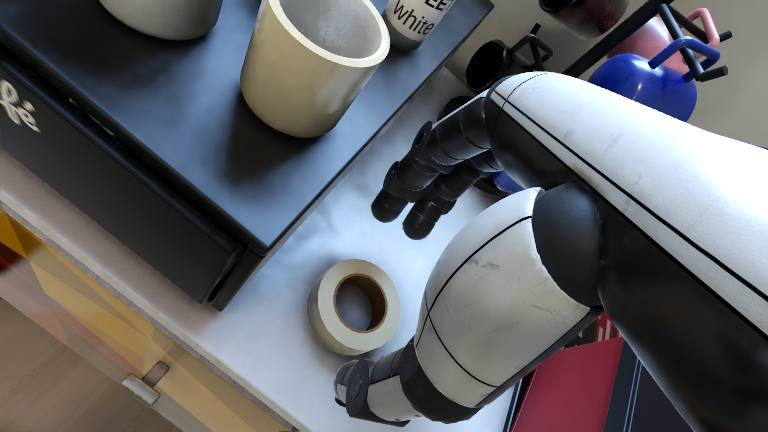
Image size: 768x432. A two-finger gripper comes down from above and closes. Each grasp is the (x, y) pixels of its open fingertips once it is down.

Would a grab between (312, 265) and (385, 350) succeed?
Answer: No

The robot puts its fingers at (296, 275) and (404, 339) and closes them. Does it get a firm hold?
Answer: No

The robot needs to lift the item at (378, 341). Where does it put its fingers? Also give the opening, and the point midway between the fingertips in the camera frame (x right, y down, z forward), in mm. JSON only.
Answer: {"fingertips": [[337, 375], [364, 252]], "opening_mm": 88, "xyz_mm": [-21, 62, 274]}

